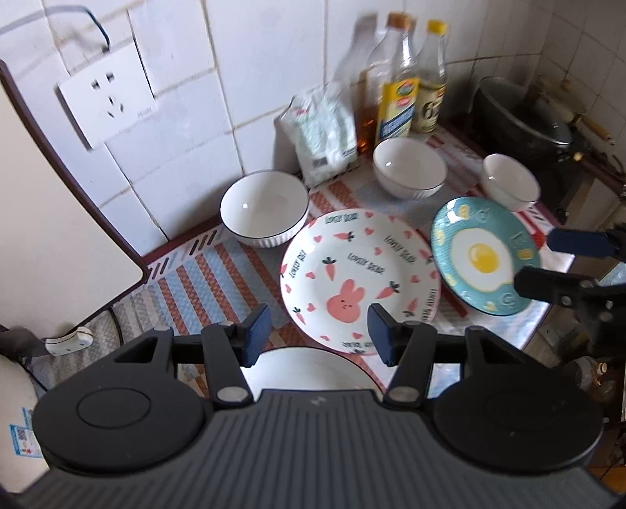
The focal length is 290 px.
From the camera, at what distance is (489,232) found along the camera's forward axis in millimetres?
411

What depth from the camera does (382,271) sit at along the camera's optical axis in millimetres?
379

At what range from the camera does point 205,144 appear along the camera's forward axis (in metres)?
0.342

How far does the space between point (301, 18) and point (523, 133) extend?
1.486 ft

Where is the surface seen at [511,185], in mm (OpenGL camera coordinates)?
(353, 101, -436)

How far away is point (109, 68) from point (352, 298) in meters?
0.381

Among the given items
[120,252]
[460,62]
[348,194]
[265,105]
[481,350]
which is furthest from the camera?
[460,62]

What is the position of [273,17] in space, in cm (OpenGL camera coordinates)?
(-4.8, 25.4, -25.8)

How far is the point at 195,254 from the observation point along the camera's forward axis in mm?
400

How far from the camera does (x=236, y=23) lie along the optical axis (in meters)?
0.240

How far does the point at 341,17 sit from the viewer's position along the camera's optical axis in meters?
0.301

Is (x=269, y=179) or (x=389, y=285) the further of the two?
(x=269, y=179)

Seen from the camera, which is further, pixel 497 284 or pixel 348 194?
pixel 348 194

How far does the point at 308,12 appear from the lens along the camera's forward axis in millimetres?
273

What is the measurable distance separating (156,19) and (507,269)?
1.788ft

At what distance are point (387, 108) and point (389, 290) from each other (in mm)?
264

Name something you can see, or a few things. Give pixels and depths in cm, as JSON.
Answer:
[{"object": "striped cloth", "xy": [204, 282], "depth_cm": 37.8}, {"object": "plain white plate", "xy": [308, 370], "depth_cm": 29.6}, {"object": "dark pot", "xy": [520, 114], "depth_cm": 48.4}, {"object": "pink rabbit plate", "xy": [358, 274], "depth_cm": 37.8}, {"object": "blue fried-egg plate", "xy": [483, 255], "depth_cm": 38.8}]

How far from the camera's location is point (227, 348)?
83mm
